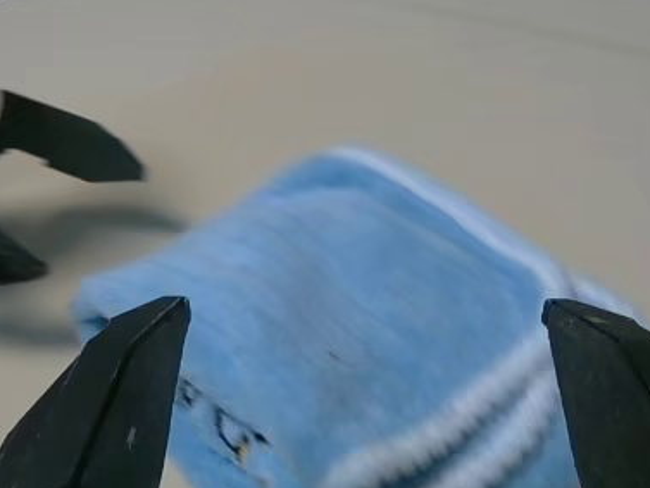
* **farther of the point at <412, 33> and the point at <564, 125>:** The point at <412, 33>.
* **the point at <243, 149> ↔ the point at <623, 369> distance:** 29.3 centimeters.
* **far object the point at <447, 450> vs the point at <623, 369>:** The point at <447, 450>.
* **depth at the point at <243, 149>:** 36.6 centimeters.
* **depth at the point at <147, 147>:** 37.8 centimeters.
